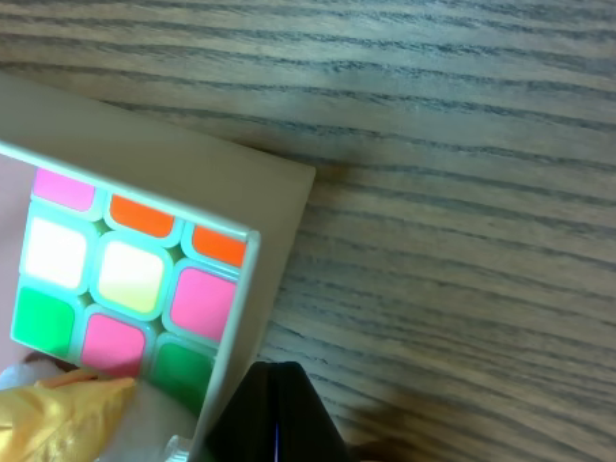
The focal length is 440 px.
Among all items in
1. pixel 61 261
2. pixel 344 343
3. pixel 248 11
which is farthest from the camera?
pixel 344 343

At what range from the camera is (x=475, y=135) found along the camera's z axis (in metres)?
0.138

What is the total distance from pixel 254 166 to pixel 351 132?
3.7 centimetres

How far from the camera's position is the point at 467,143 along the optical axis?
0.139 metres

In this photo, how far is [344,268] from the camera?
151 mm

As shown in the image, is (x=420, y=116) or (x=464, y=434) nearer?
(x=420, y=116)

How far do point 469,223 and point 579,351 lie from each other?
0.055 meters

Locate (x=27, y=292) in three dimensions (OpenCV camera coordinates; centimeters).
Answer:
(-6.9, 1.5, 10.3)

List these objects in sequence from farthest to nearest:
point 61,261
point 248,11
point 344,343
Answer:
point 344,343 → point 248,11 → point 61,261

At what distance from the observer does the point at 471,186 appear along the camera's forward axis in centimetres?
14.1

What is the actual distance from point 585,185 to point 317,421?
11.6 cm

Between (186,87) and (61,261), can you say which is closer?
(61,261)

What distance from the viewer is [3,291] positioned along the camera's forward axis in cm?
16.5

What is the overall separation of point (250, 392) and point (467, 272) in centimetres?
9.5

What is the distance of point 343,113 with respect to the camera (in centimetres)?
14.0

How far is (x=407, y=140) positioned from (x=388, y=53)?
0.088 feet

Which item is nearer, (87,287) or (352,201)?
(87,287)

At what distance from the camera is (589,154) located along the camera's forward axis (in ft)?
0.447

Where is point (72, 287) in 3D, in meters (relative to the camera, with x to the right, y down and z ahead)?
(-0.056, 0.013, 0.101)

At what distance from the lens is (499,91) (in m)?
0.135

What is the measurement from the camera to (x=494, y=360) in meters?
0.153

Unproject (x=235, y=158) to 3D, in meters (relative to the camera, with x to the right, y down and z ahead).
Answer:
(-0.021, -0.021, 0.124)

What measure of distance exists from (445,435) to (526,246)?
0.072m
